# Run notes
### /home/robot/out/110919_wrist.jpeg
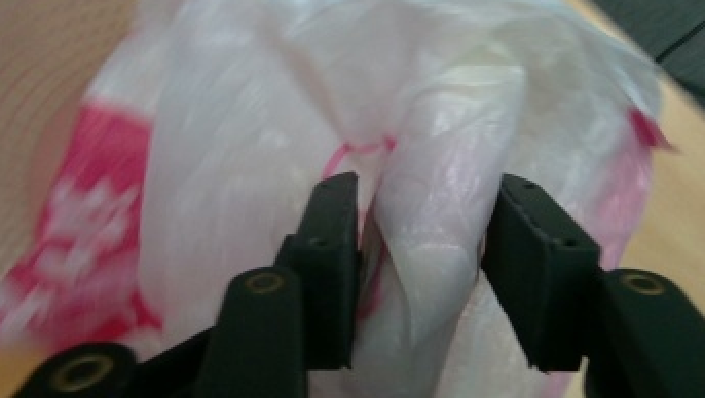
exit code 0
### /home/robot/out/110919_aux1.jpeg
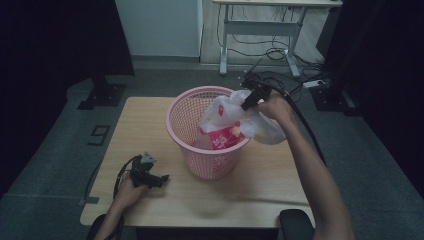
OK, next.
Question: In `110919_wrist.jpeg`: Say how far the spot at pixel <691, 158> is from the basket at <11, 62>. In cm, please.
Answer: 54.7

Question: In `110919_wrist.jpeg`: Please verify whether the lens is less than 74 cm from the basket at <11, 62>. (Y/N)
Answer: Y

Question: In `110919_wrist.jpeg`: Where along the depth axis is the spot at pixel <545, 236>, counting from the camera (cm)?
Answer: 7.5

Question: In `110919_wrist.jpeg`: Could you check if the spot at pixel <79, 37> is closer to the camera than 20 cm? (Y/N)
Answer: N

